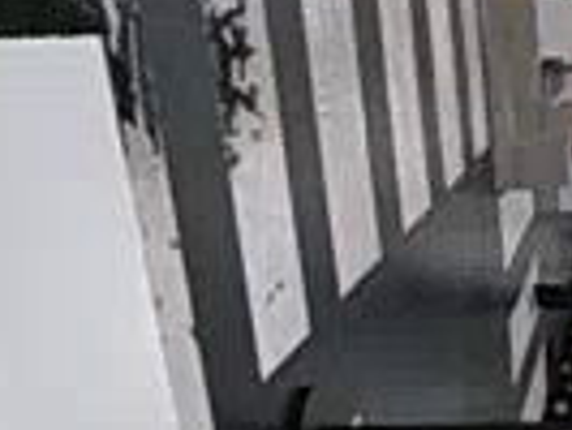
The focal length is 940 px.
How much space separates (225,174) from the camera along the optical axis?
257.1cm

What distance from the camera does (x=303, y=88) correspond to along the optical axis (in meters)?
3.145

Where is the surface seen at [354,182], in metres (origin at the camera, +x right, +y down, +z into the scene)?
(0.276, -0.121, 3.611)

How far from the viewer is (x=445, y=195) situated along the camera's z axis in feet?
16.560

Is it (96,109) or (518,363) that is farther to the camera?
(518,363)

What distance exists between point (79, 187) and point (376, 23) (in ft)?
11.347

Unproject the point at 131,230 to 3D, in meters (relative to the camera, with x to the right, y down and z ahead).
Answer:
(-0.105, 0.012, 0.684)

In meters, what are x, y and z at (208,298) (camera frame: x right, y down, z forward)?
(-0.187, 0.218, 2.443)

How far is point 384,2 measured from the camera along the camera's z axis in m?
4.117

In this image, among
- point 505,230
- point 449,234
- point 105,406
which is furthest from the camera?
point 505,230

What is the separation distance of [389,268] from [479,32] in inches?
113.16

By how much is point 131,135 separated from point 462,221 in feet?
12.001

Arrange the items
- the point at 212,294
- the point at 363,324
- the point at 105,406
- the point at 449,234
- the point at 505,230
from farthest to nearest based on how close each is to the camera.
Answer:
the point at 505,230 → the point at 449,234 → the point at 363,324 → the point at 212,294 → the point at 105,406

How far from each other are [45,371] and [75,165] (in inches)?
5.27

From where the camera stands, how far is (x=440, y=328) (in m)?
4.838

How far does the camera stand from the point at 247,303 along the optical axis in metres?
2.656

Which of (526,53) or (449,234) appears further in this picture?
(526,53)

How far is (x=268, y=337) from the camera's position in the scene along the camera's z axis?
2.789 metres

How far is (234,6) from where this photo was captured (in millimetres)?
2688

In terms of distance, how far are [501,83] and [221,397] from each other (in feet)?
15.774

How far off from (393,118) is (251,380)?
1868 millimetres

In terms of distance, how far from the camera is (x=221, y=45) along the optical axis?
8.524ft
